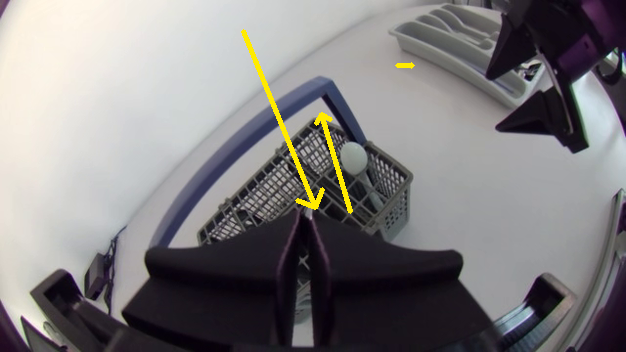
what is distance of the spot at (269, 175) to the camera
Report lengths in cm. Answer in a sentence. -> It's about 25.1 centimetres away.
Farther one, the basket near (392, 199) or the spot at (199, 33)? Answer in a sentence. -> That would be the spot at (199, 33).
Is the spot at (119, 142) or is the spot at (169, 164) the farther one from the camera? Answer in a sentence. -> It's the spot at (169, 164).
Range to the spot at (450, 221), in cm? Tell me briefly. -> 23.6 centimetres, roughly.
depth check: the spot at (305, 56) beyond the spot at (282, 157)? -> yes
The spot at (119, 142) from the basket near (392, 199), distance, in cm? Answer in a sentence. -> That's roughly 67.4 centimetres.
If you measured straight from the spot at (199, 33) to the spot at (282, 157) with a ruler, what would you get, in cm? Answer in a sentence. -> They're about 44.6 centimetres apart.
